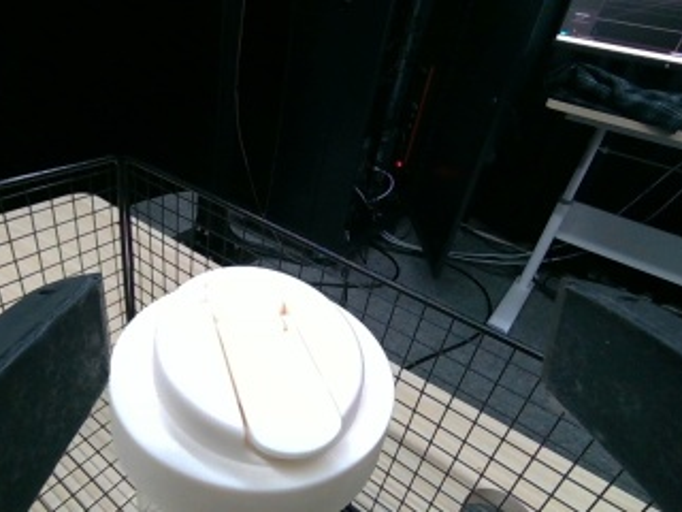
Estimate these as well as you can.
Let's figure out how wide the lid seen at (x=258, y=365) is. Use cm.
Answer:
Something like 6 cm.
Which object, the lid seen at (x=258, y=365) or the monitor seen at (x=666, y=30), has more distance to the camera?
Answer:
Probably the monitor.
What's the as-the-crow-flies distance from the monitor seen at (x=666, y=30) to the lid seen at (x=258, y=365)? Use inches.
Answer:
They're about 68 in apart.
